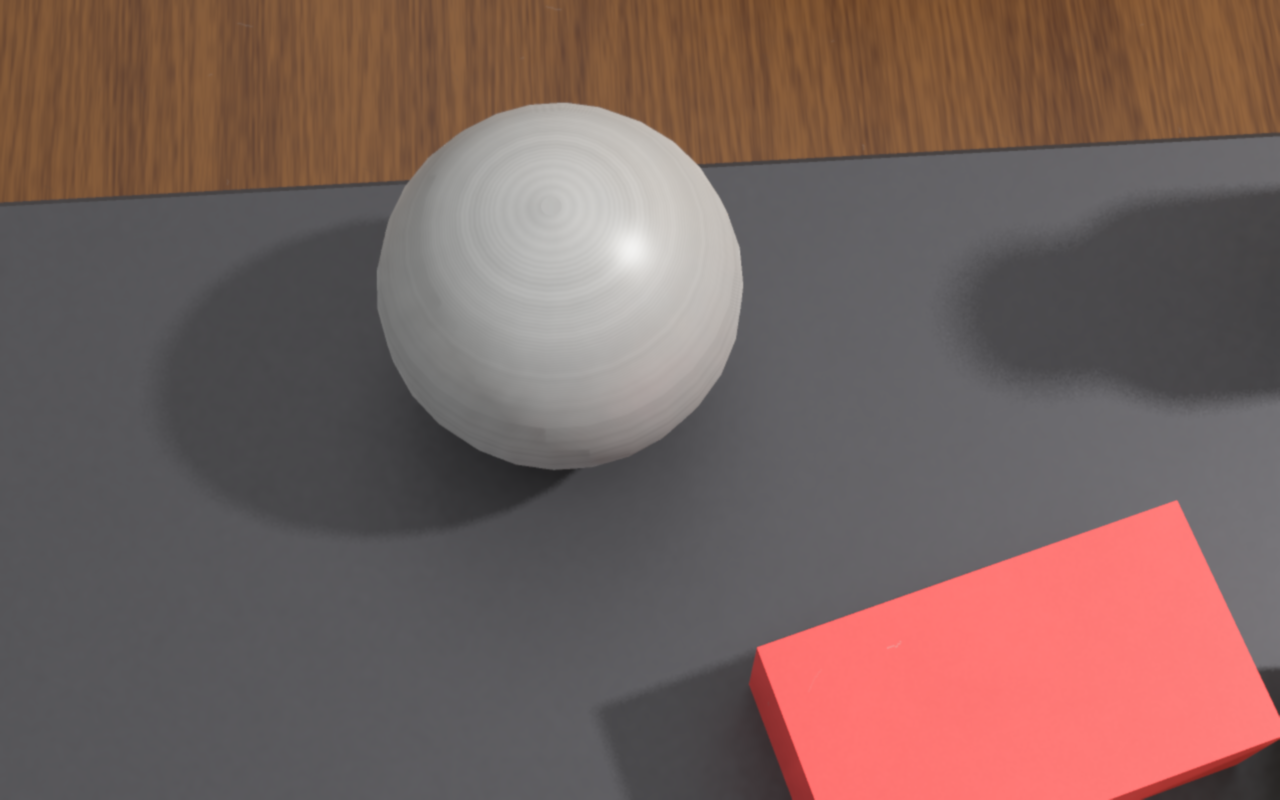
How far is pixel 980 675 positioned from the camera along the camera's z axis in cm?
33.0

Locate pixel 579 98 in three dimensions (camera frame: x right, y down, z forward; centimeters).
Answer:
(-4.3, -21.4, 136.1)

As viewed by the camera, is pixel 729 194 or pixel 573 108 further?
pixel 729 194

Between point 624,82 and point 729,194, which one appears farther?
point 624,82

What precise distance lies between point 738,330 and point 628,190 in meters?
0.07

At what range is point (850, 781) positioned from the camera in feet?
1.06

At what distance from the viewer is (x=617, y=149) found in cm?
32.9

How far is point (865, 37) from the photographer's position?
1377mm

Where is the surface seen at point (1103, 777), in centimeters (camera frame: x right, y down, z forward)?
(7.8, 6.4, 32.3)

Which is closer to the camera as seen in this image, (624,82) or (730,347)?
(730,347)

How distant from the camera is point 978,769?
0.32 metres

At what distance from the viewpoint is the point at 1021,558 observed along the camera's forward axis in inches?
13.26

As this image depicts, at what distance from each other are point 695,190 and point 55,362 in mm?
138

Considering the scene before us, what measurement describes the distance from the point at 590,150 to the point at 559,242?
19 mm

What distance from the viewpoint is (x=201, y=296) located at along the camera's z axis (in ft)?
1.27

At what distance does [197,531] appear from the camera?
1.217 ft

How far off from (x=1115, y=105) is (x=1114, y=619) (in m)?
1.08
